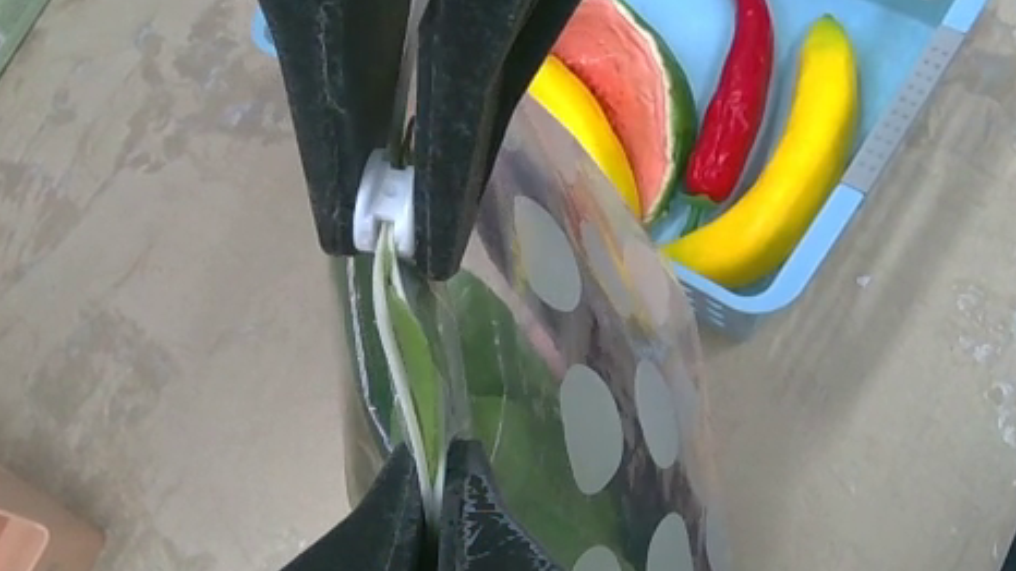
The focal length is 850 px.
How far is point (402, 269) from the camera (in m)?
0.13
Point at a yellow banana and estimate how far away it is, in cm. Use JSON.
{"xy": [742, 245], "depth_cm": 38.1}
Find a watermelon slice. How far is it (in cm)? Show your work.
Position in the image: (615, 53)
Opposite edges: (607, 114), (684, 73)
Size in pixels = √((684 − 607)² + (114 − 73)²) = 87 px
True size ≈ 4.2 cm
Distance = focal length × true size / size in pixels = 850 × 4.2 / 87 = 41.0 cm
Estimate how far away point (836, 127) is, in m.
0.39
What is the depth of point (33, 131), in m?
0.55
